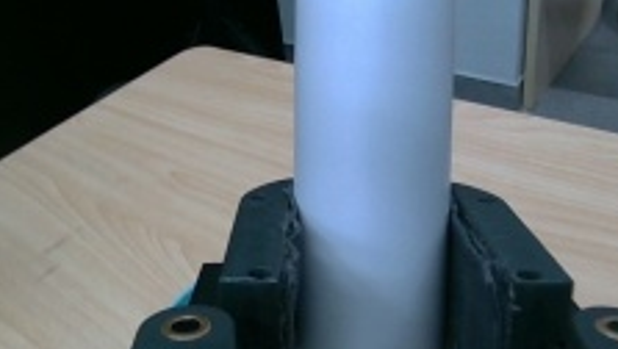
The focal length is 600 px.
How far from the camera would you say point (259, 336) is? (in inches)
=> about 2.9 in
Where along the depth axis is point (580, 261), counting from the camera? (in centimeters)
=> about 33.5 cm
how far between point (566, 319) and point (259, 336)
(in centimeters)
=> about 3.8 cm
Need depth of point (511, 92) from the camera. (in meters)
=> about 1.530 m
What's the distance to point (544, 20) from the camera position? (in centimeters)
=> about 143.4 cm
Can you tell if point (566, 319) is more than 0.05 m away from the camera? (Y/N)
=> Y
